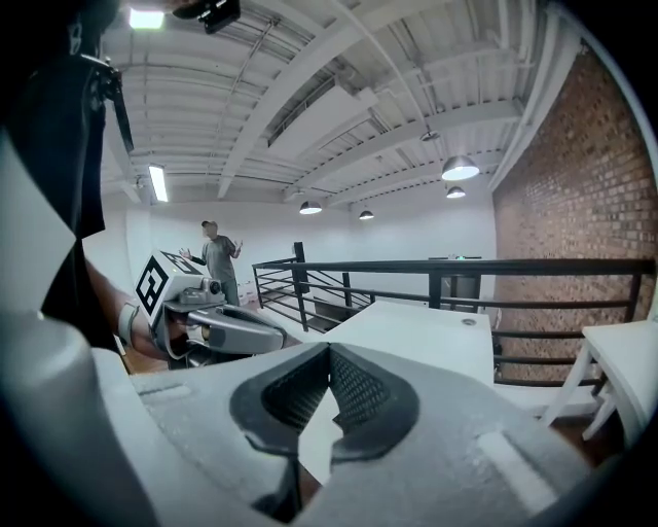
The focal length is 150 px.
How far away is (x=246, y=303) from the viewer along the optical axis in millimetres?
3623

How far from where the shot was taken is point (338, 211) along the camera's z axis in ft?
19.850

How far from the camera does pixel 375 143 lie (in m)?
2.283

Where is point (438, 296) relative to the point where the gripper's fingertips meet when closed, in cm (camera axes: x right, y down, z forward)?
(64.4, 13.4, 69.6)

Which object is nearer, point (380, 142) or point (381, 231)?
point (380, 142)

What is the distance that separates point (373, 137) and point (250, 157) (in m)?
2.364

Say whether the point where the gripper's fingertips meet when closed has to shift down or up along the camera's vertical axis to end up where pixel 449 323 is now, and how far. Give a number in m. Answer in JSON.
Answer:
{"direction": "down", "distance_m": 0.196}

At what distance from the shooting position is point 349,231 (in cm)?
641.8

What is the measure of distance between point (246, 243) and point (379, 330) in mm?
4020

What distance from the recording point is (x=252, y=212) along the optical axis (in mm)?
3824

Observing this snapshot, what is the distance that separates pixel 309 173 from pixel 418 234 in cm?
397.2

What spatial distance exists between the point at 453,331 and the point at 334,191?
5.364 metres

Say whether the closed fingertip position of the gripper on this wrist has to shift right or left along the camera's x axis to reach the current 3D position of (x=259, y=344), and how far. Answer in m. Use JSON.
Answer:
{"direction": "left", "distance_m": 0.052}

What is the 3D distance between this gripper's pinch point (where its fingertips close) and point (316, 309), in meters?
3.783

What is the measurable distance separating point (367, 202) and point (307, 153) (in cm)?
410.8

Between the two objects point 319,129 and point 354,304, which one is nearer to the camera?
point 319,129

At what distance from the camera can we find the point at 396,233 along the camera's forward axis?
5.346 meters

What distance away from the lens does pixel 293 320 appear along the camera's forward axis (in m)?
2.303

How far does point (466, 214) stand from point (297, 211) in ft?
17.709

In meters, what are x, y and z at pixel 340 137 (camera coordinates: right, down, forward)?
(0.178, -2.273, 2.299)

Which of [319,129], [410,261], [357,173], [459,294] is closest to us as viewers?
[410,261]

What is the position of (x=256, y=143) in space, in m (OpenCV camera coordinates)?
(-1.255, -2.058, 2.079)

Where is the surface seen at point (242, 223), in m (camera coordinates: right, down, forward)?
(-2.307, -1.078, 3.648)

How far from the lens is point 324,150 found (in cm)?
269.1

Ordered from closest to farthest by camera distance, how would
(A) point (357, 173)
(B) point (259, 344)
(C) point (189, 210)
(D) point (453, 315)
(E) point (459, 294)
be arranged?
(B) point (259, 344) < (D) point (453, 315) < (C) point (189, 210) < (A) point (357, 173) < (E) point (459, 294)

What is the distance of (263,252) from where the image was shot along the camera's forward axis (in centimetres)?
403.2
